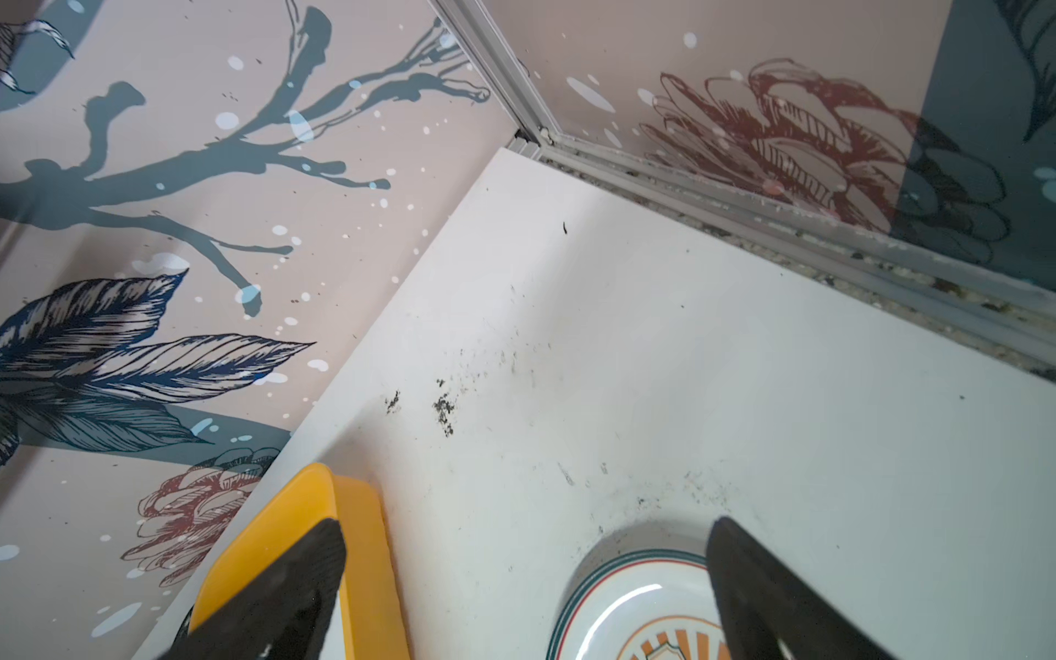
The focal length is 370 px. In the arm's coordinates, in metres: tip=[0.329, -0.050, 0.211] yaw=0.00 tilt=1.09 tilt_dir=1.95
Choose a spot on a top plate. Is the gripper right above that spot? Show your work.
Top plate: at (639, 610)
Going straight down, the gripper lands at: (704, 543)
Error right in the picture ≈ -0.045 m
Error up in the picture ≈ -0.036 m
Picture right, in the arm's axes = (cos(yaw), sin(yaw)) = (cos(0.00), sin(0.00)) = (1.000, 0.000)
Picture up, in the arm's axes = (-sin(yaw), cos(yaw)) = (0.000, 1.000)
Move = error right × picture right + error up × picture up = -0.045 × (1.000, 0.000) + (-0.036) × (0.000, 1.000) = (-0.045, -0.036) m
Goal = tip + move = (0.329, -0.050) + (-0.045, -0.036) = (0.284, -0.086) m
Distance to move = √((-0.045)² + (-0.036)²) = 0.058 m
Lined up (within 0.02 m)? 0.058 ≥ 0.02, so no
